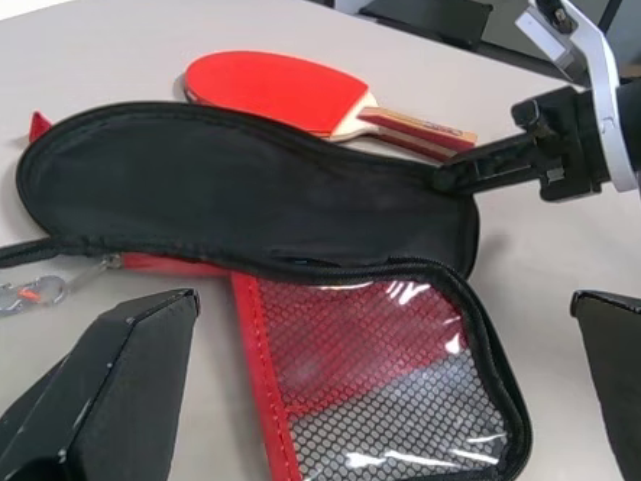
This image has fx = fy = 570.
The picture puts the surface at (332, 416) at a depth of 245 millimetres.
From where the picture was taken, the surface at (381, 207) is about 389 millimetres away.
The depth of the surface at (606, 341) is 91 millimetres.
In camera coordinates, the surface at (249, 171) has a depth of 396 millimetres.
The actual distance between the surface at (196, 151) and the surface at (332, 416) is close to 225 millimetres.
